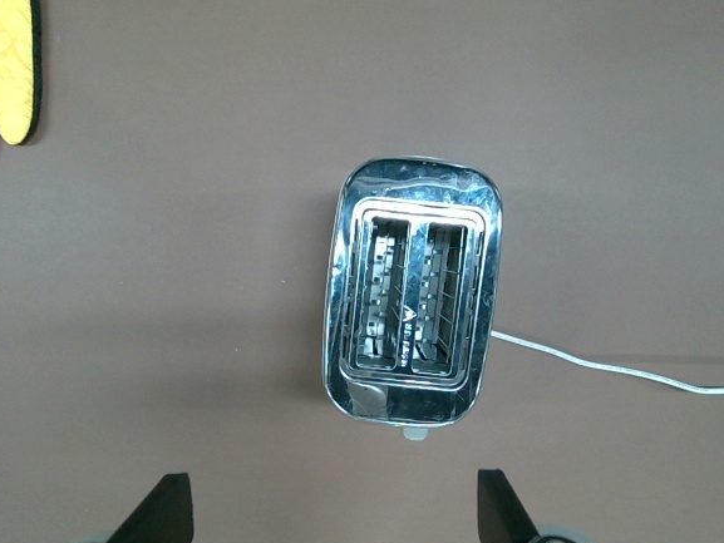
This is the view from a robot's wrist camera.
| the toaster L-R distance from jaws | Right: 56 millimetres |
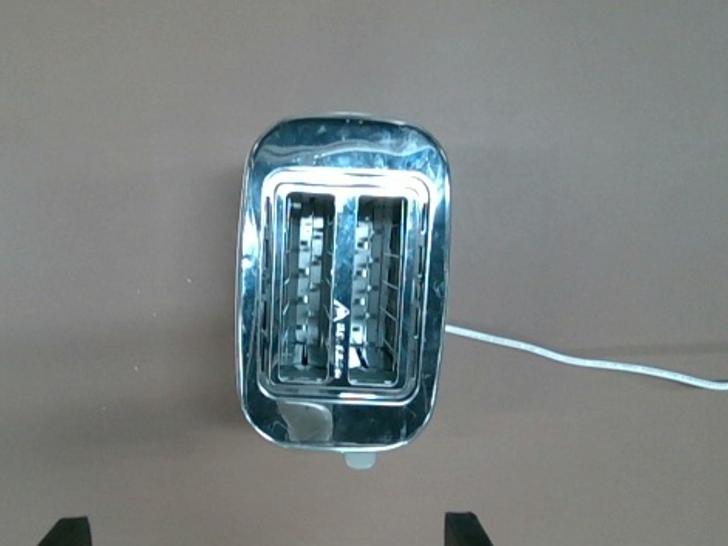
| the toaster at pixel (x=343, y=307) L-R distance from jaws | Right: 40 millimetres |
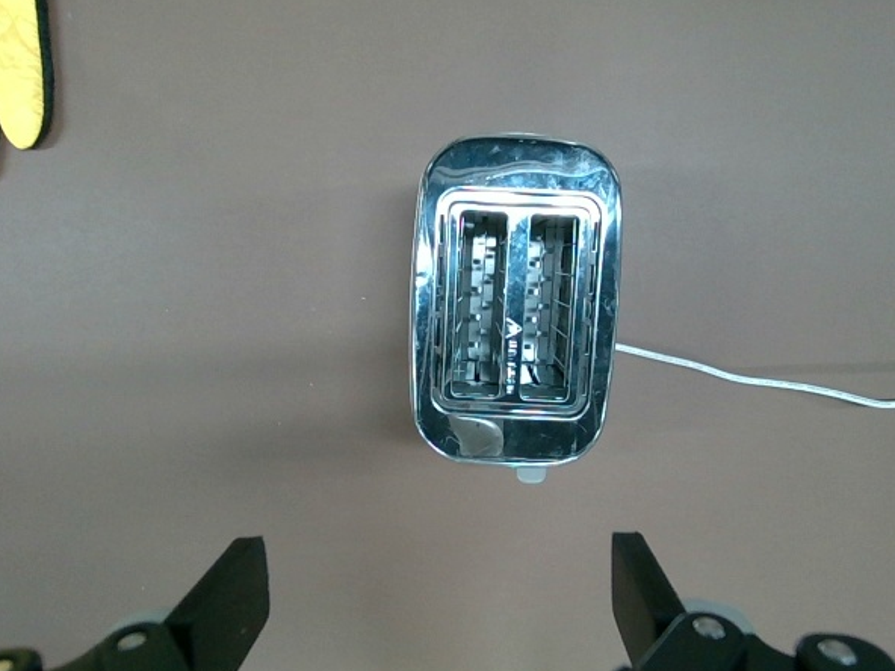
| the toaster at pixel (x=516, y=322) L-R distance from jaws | Right: 42 millimetres |
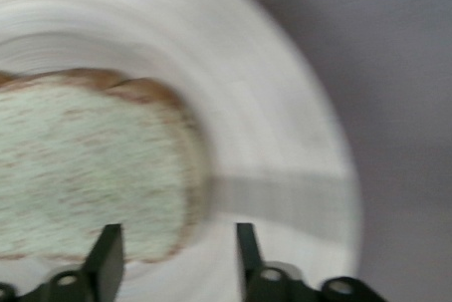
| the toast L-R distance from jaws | Left: 62 millimetres |
